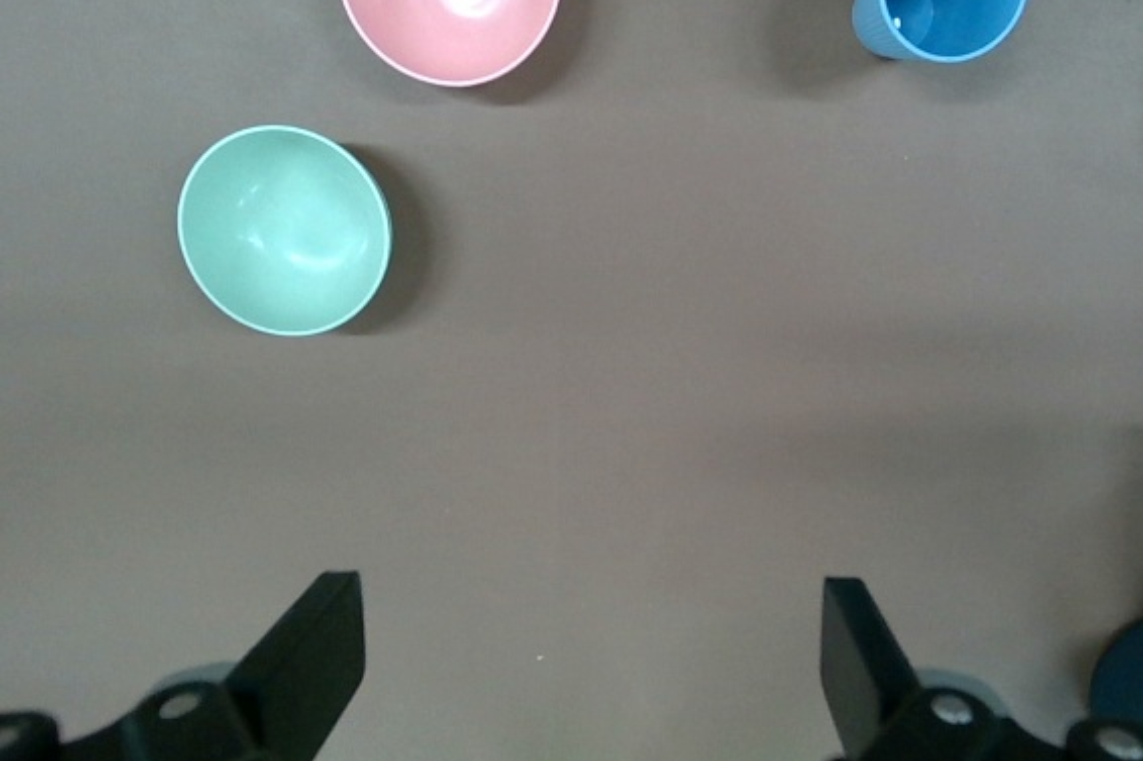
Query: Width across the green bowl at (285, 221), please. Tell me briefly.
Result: 13.1 centimetres wide.
